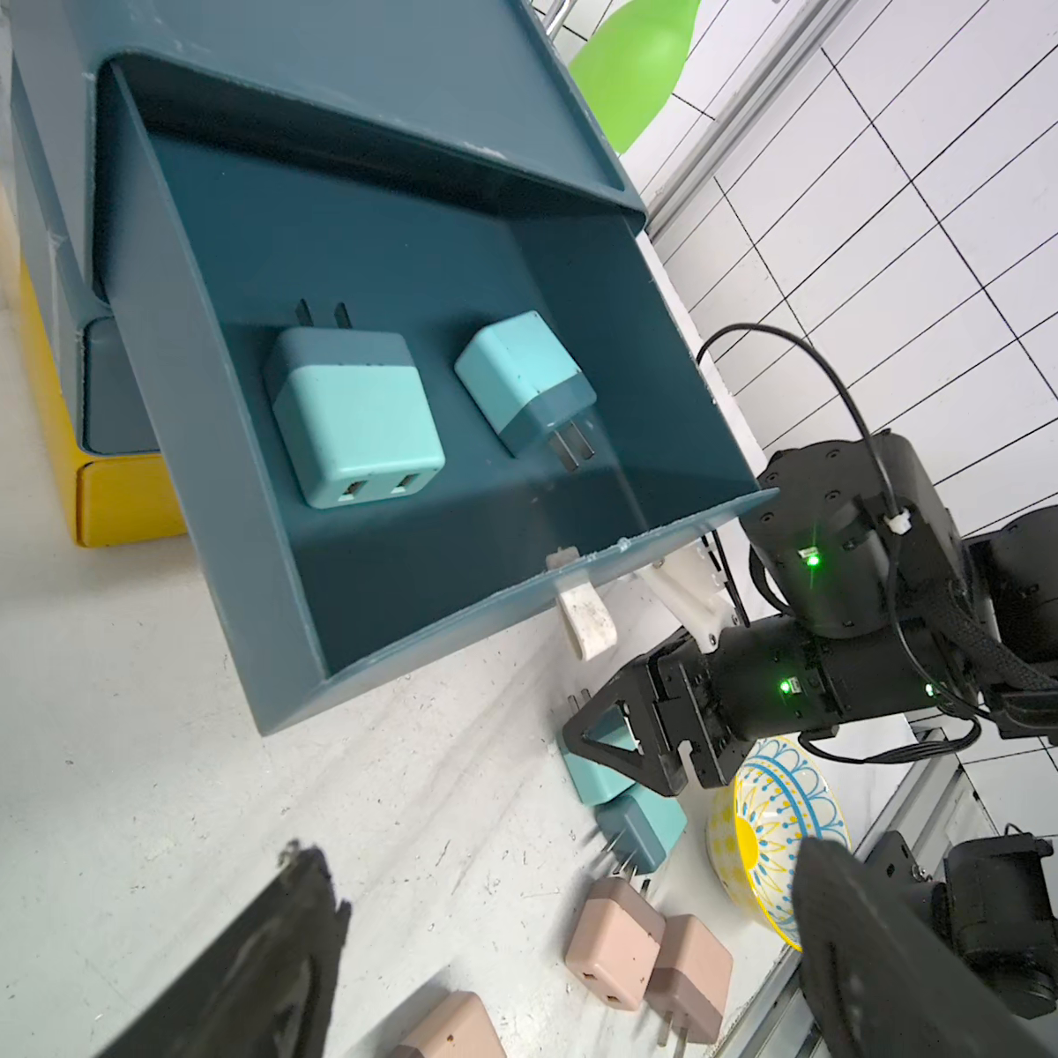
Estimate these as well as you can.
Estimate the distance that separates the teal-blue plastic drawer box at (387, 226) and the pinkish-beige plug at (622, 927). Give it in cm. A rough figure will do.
34 cm
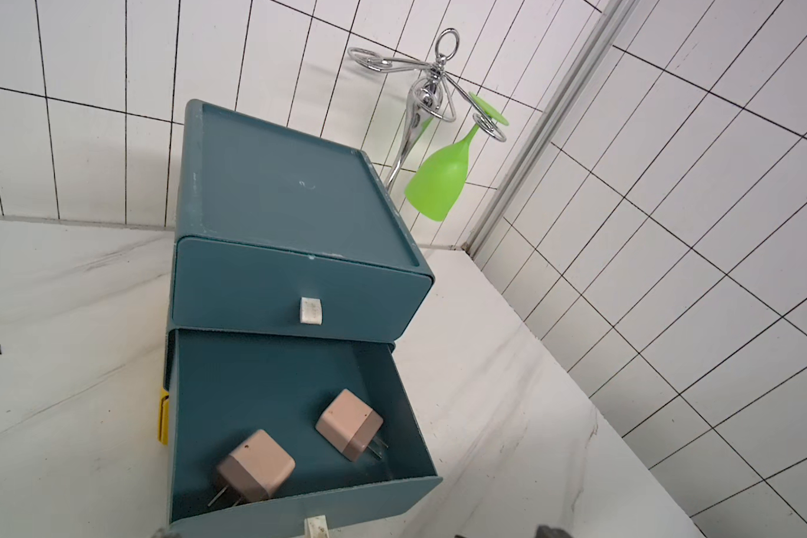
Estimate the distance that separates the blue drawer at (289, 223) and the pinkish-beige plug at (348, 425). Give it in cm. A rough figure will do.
19 cm
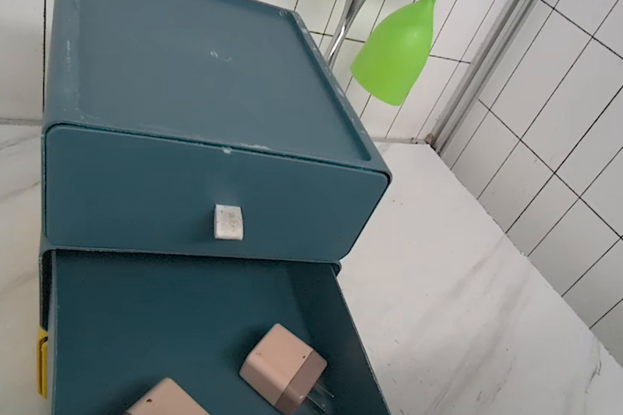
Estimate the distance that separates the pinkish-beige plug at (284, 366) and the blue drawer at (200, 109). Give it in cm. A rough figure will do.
17 cm
